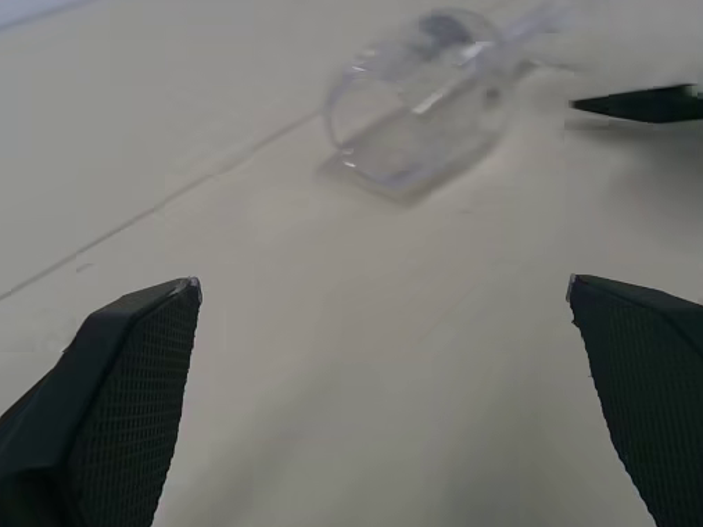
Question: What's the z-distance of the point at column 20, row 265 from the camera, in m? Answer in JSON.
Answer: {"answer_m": 0.252}

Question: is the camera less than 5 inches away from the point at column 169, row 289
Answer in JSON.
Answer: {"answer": true}

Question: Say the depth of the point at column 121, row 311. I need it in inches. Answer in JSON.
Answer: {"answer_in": 3.0}

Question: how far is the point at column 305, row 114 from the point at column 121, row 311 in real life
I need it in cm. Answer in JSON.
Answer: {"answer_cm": 28.1}

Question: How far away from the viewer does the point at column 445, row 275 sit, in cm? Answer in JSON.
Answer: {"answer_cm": 22.6}

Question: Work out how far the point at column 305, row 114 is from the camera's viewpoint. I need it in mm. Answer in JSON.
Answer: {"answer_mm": 339}

